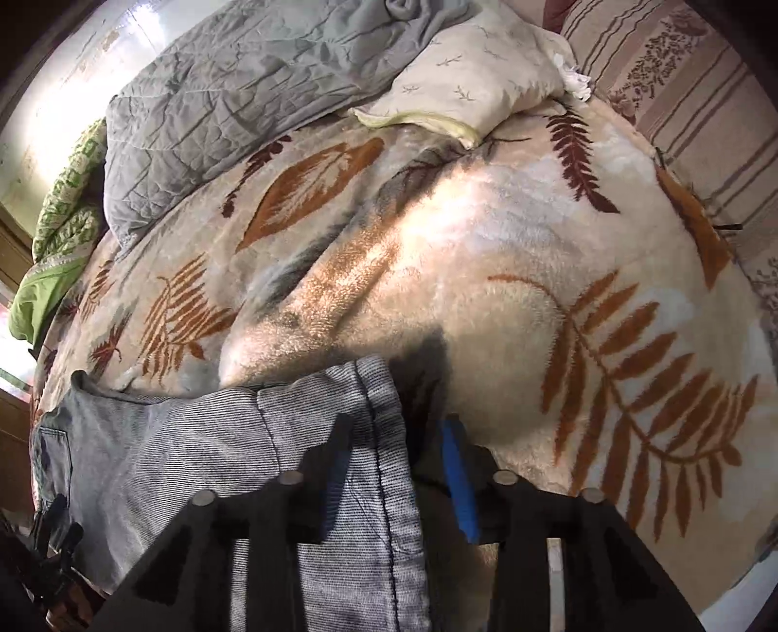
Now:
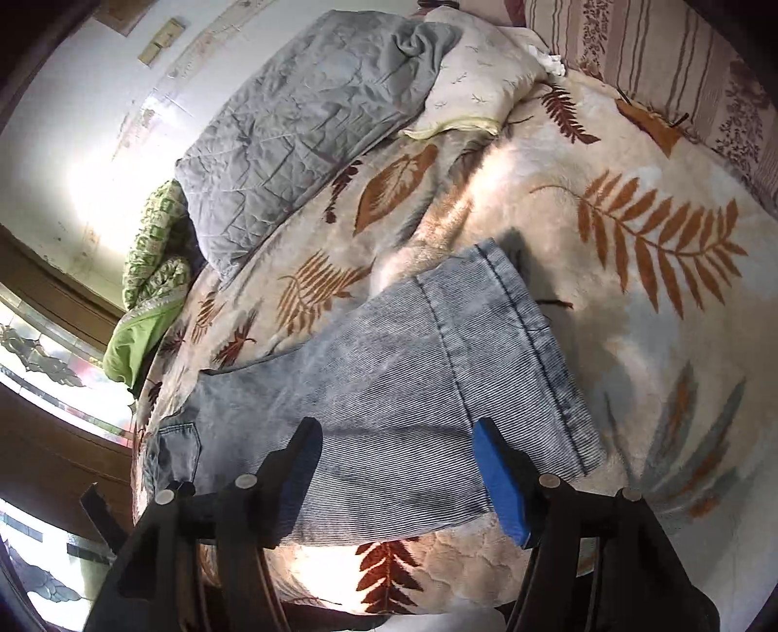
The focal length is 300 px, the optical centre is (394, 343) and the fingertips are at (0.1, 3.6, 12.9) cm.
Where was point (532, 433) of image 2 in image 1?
out of view
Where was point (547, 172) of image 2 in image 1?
[529, 250]
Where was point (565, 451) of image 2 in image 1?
out of view
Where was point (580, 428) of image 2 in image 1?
out of view
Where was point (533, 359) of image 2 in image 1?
[387, 584]
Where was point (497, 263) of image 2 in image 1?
[381, 410]
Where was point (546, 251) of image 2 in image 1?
[477, 403]
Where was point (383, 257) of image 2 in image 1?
[241, 323]
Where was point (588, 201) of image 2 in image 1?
[575, 321]
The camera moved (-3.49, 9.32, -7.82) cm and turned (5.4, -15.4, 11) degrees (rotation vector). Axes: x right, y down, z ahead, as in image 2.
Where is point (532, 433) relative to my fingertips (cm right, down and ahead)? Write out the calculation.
Match in image 1: out of view, so can't triangulate
Depth: about 13.5 cm
Right of the camera: about 7.0 cm
Down from the camera: about 4.6 cm
From the fingertips = (right, down, depth) - fingertips = (7.0, 4.6, 13.5) - (0.1, 3.6, 12.9) = (6.9, 1.0, 0.6) cm
Between the fingers? no
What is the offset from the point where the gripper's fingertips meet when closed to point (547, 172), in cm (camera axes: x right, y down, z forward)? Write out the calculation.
Match in image 1: (529, 250)
Lens distortion: too large to triangulate
Depth: about 20.4 cm
Right of the camera: about 13.3 cm
Down from the camera: about -14.8 cm
From the fingertips = (right, down, depth) - fingertips = (13.3, -14.8, 20.4) - (0.1, 3.6, 12.9) = (13.2, -18.4, 7.5) cm
Between the fingers? no
